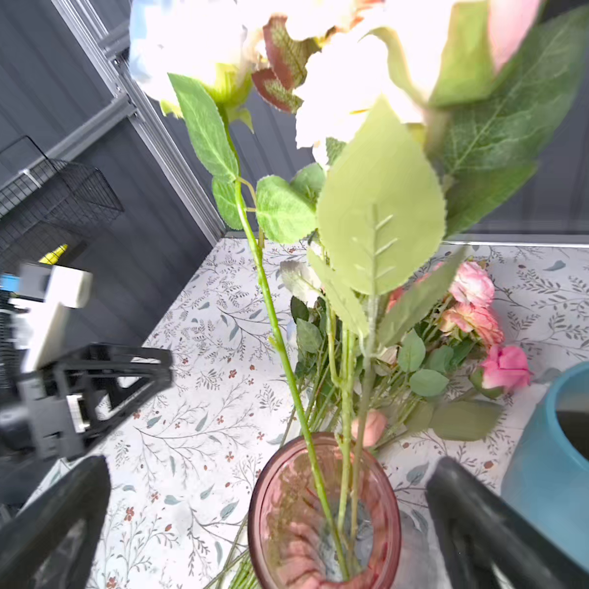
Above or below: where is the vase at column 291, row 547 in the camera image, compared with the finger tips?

below

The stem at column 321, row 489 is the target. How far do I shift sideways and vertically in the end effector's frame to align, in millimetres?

right: 32 millimetres, then down: 123 millimetres

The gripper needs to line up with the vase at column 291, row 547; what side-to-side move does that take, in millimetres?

right: 12 millimetres

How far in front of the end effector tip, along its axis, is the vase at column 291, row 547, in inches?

2.6 inches

